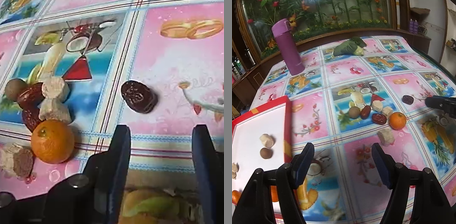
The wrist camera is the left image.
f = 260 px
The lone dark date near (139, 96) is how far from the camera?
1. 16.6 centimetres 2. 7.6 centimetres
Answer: 1
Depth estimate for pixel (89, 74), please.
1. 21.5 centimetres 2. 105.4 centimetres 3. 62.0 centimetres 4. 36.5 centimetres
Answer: 1
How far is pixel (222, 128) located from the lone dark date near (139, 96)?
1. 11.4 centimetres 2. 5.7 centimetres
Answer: 2
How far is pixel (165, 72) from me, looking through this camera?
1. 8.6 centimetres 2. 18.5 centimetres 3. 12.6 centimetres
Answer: 2
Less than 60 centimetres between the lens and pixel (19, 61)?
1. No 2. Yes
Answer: 2
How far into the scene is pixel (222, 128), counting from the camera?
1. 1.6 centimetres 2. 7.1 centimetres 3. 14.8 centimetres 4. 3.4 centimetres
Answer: 3
